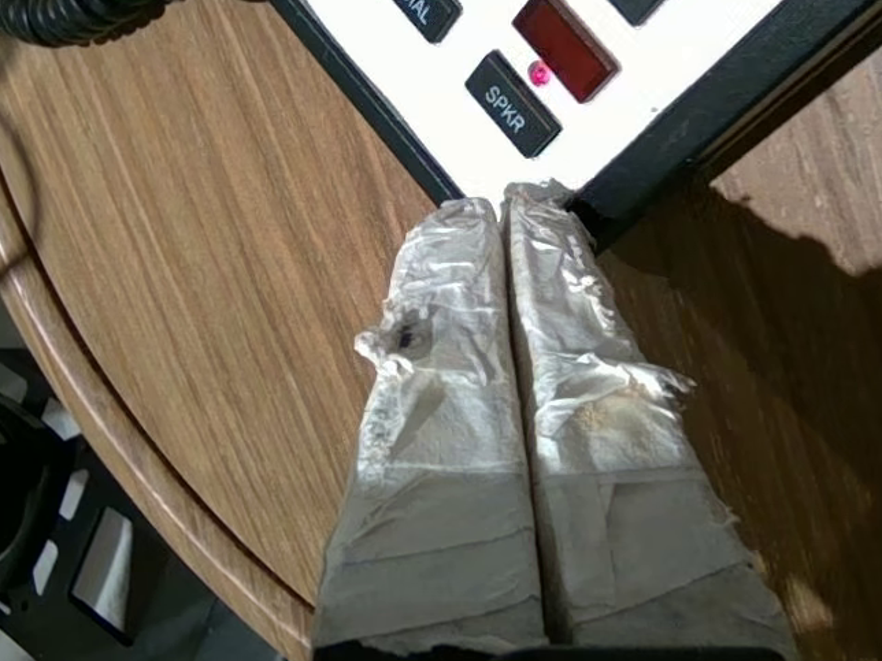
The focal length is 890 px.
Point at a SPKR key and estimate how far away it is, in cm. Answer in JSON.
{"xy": [514, 101], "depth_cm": 12.8}
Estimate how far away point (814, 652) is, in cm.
16.7
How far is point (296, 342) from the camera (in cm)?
22.2
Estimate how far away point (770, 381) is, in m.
0.154
